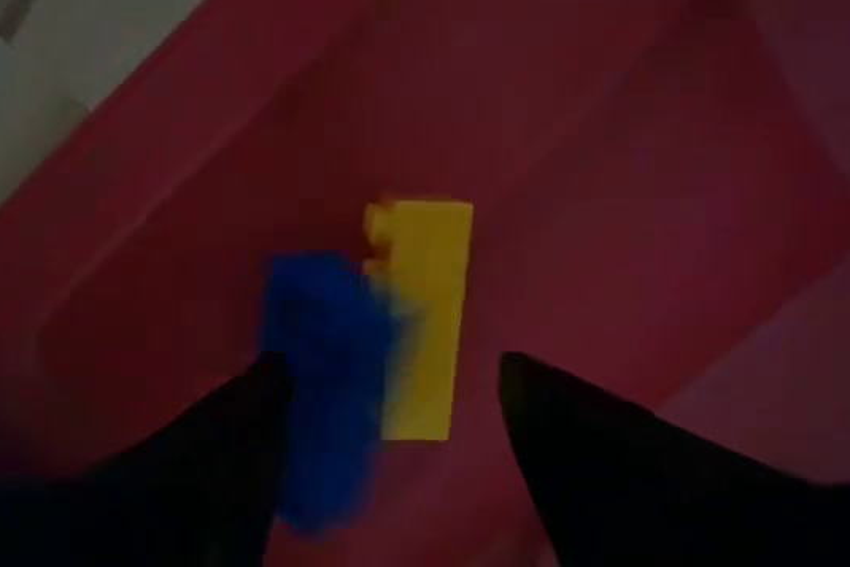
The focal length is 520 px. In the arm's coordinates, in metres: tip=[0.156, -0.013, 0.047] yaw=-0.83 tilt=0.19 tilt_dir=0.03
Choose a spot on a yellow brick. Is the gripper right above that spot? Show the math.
Yellow brick: pixel (421, 313)
Where the gripper would land: (400, 375)
Error right in the picture ≈ 0.010 m
Error up in the picture ≈ 0.008 m
Picture right, in the arm's axes = (cos(yaw), sin(yaw)) = (cos(-0.83), sin(-0.83)) = (0.675, -0.738)
Picture up, in the arm's axes = (-sin(yaw), cos(yaw)) = (0.738, 0.675)
Move = error right × picture right + error up × picture up = 0.010 × (0.675, -0.738) + 0.008 × (0.738, 0.675) = (0.013, -0.002) m
Goal = tip + move = (0.156, -0.013) + (0.013, -0.002) = (0.169, -0.015) m
Distance to move = √(0.013² + (-0.002)²) = 0.013 m
Lined up (within 0.02 m)? 0.013 < 0.02, so yes
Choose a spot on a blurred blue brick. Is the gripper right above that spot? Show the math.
Blurred blue brick: pixel (326, 393)
Where the gripper would land: (400, 375)
Error right in the picture ≈ -0.016 m
Error up in the picture ≈ -0.003 m
Picture right, in the arm's axes = (cos(yaw), sin(yaw)) = (cos(-0.83), sin(-0.83)) = (0.675, -0.738)
Picture up, in the arm's axes = (-sin(yaw), cos(yaw)) = (0.738, 0.675)
Move = error right × picture right + error up × picture up = -0.016 × (0.675, -0.738) + (-0.003) × (0.738, 0.675) = (-0.013, 0.010) m
Goal = tip + move = (0.156, -0.013) + (-0.013, 0.010) = (0.143, -0.003) m
Distance to move = √((-0.013)² + 0.010²) = 0.016 m
Lined up (within 0.02 m)? 0.016 < 0.02, so yes
